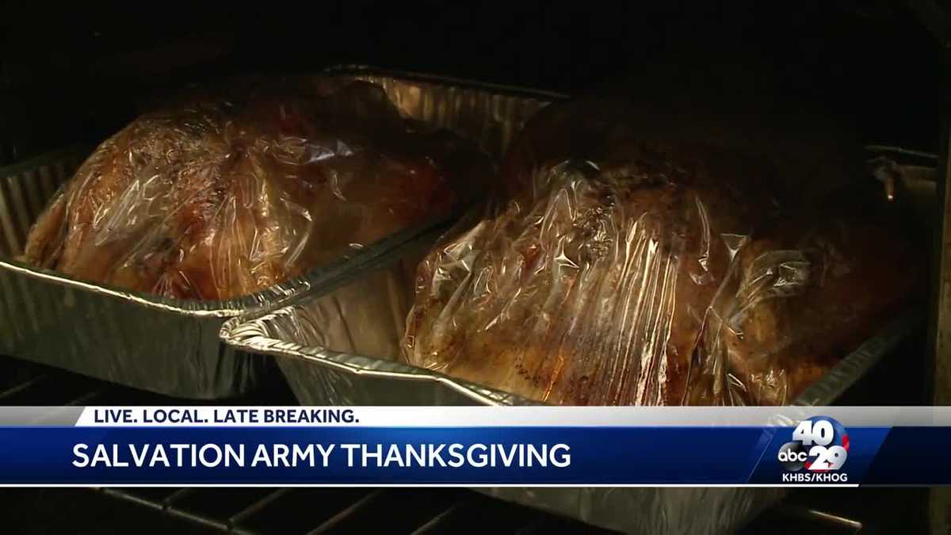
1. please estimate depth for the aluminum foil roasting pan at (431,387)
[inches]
about 43.2 inches
